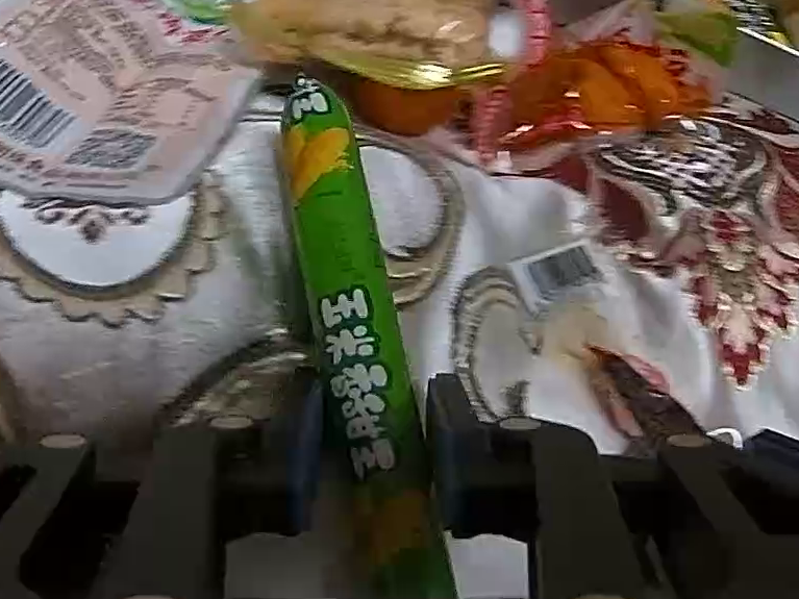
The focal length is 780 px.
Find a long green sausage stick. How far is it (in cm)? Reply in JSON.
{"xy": [360, 316], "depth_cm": 14.6}
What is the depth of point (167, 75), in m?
0.232
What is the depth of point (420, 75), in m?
0.223
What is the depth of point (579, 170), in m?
0.240
